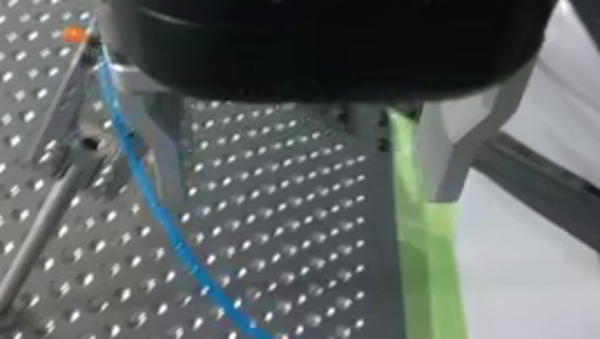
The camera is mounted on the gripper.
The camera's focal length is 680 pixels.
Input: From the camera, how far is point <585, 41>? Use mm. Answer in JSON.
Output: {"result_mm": 953}
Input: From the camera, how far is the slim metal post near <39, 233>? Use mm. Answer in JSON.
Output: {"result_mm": 247}
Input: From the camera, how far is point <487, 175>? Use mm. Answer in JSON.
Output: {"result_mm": 601}
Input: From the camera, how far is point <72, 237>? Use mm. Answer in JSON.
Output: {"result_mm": 334}
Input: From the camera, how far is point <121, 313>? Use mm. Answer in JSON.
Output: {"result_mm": 325}
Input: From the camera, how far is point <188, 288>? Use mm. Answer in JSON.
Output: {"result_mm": 354}
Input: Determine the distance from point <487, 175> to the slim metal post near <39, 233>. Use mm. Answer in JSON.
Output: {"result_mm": 439}
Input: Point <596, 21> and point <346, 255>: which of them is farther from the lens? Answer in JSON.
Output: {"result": "point <596, 21>"}
